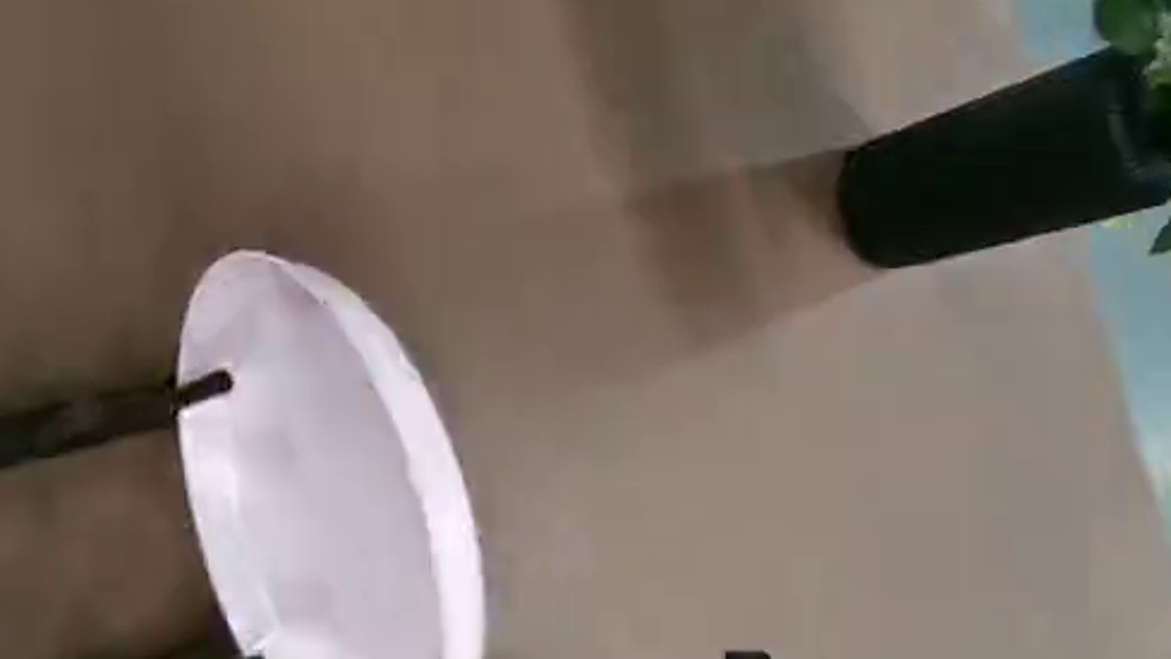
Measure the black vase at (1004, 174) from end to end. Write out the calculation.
Actual span ≈ 19.5 cm
Opposite edges: (847, 235), (1149, 120)
Span in the image = sqrt((1149 - 847)^2 + (235 - 120)^2) = 323 px
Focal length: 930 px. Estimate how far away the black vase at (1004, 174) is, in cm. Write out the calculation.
Depth = focal length * actual span / span in the image = 930 * 19.5 / 323 = 56.1 cm
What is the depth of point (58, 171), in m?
0.378
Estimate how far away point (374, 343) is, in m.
0.252
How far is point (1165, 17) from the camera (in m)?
0.492
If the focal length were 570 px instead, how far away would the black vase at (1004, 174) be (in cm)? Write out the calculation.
Depth = focal length * actual span / span in the image = 570 * 19.5 / 323 = 34.4 cm
